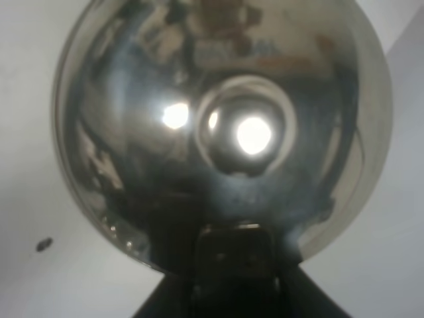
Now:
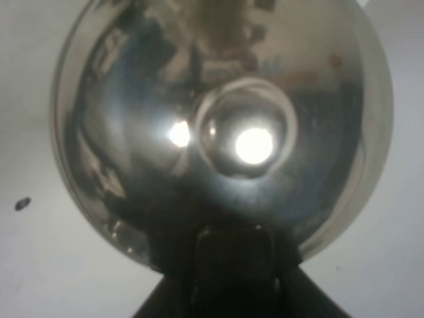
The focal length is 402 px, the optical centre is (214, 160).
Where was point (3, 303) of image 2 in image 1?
out of view
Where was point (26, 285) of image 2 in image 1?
out of view
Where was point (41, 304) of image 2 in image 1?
out of view
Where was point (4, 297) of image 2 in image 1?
out of view
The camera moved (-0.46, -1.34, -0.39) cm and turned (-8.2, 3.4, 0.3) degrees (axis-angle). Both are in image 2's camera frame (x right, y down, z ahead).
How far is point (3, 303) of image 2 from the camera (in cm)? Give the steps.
Same point in image 1: out of view, so can't triangulate
Depth ≈ 29.4 cm
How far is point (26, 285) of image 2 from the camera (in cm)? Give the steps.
Same point in image 1: out of view, so can't triangulate
Depth ≈ 29.6 cm
